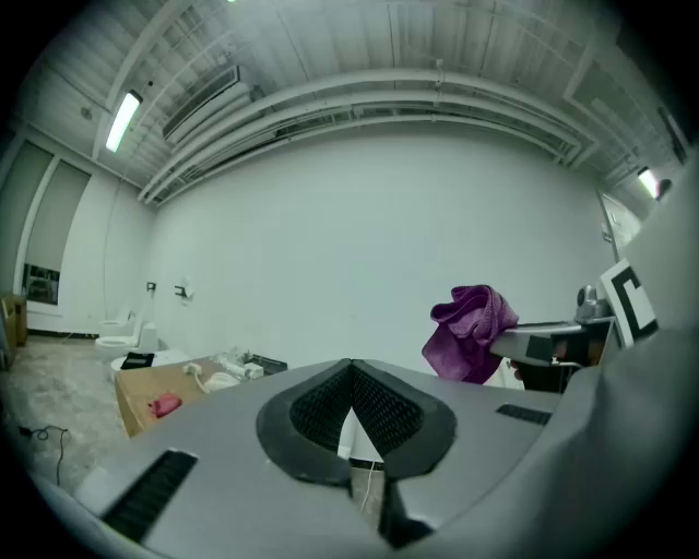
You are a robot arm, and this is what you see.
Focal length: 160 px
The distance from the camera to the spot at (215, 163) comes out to 141.4 cm.
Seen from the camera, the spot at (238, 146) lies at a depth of 126.4 cm.
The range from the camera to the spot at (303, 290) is 100.4 cm.
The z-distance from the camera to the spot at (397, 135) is 110.7 cm.
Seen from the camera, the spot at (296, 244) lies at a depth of 107.5 cm.
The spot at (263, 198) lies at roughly 123.3 cm from the camera.
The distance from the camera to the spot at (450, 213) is 91.5 cm.
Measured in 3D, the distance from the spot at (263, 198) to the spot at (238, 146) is 83.0 cm.
